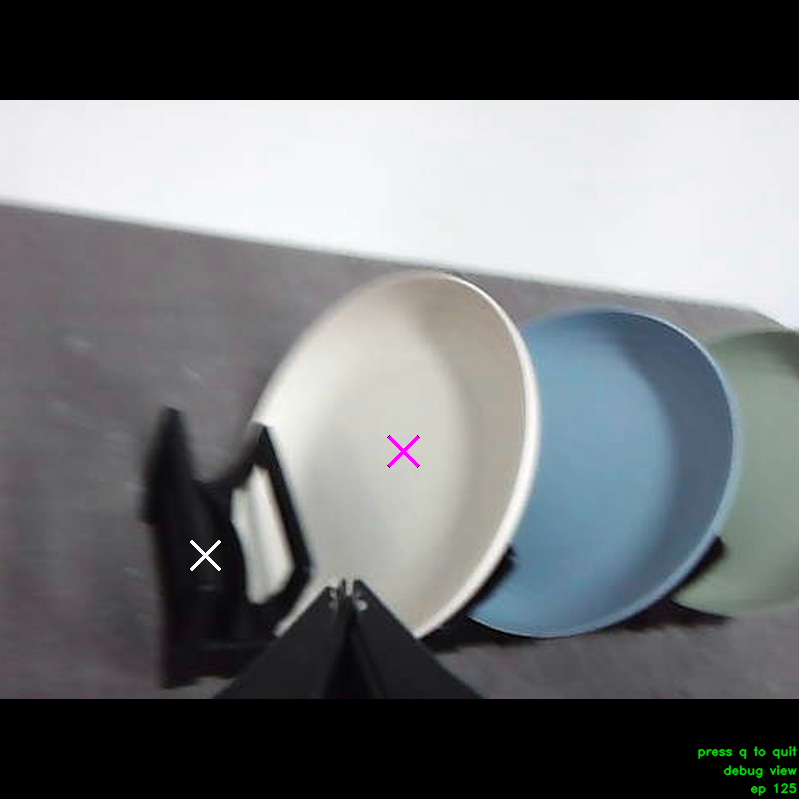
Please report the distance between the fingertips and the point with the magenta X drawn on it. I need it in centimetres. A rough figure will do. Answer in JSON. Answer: {"result_cm": 27}
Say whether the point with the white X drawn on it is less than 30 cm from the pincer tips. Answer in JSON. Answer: {"result": true}
